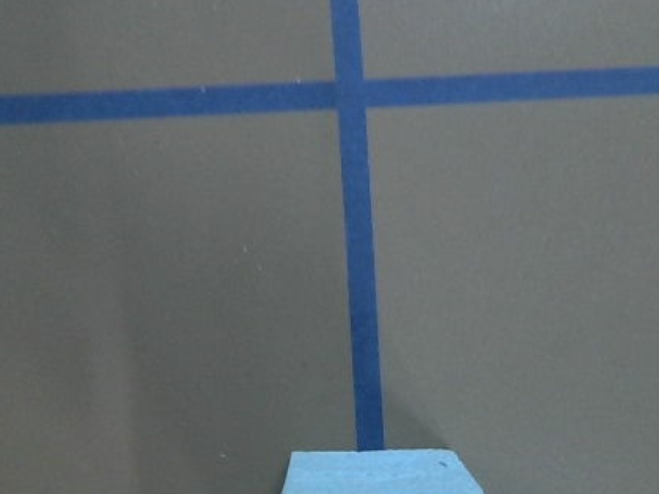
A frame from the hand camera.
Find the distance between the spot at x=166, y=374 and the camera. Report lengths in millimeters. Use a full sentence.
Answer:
The spot at x=166, y=374 has a depth from the camera of 258 mm.
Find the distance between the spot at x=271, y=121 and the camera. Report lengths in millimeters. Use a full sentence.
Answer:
The spot at x=271, y=121 has a depth from the camera of 263 mm.
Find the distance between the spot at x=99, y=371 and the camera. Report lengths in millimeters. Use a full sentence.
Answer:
The spot at x=99, y=371 has a depth from the camera of 258 mm.
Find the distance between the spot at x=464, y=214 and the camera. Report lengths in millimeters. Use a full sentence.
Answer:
The spot at x=464, y=214 has a depth from the camera of 261 mm.
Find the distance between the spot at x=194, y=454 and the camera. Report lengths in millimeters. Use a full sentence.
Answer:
The spot at x=194, y=454 has a depth from the camera of 256 mm.
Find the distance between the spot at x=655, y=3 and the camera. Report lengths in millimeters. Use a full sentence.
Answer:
The spot at x=655, y=3 has a depth from the camera of 264 mm.
